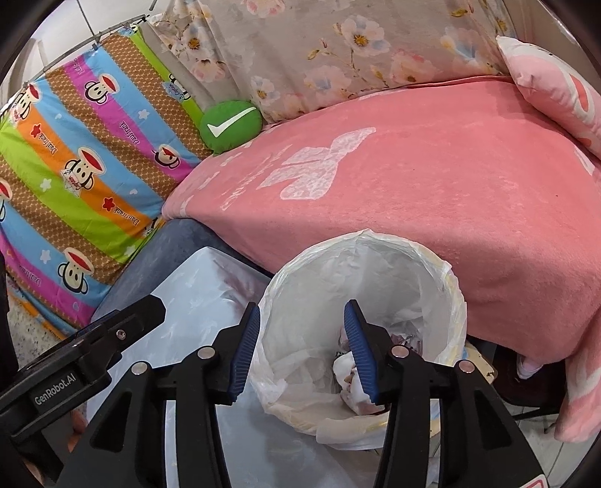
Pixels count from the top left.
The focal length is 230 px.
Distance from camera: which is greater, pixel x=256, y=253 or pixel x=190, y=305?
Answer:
pixel x=256, y=253
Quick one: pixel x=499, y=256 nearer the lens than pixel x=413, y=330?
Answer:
yes
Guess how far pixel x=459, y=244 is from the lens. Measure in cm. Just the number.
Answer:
20.8
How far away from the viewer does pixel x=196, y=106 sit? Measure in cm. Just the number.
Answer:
101.2
